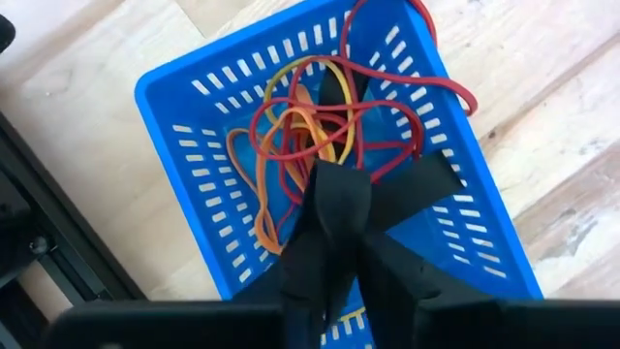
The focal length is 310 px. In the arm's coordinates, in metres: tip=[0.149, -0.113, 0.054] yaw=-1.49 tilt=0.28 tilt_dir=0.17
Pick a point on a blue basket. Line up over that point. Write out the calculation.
Blue basket: at (185, 92)
Where the gripper would land: (341, 232)
Gap right in the picture ≈ -0.065 m
Gap up in the picture ≈ 0.054 m
Picture right, in the arm's axes = (cos(yaw), sin(yaw)) = (cos(-1.49), sin(-1.49)) = (0.081, -0.997)
Picture up, in the arm's axes = (-sin(yaw), cos(yaw)) = (0.997, 0.081)
Move = gap right × picture right + gap up × picture up = -0.065 × (0.081, -0.997) + 0.054 × (0.997, 0.081) = (0.049, 0.069) m
Target = tip + move = (0.149, -0.113) + (0.049, 0.069) = (0.198, -0.044) m
Distance to move = √(0.049² + 0.069²) = 0.085 m
Lined up already (within 0.02 m)? 0.085 ≥ 0.02, so no
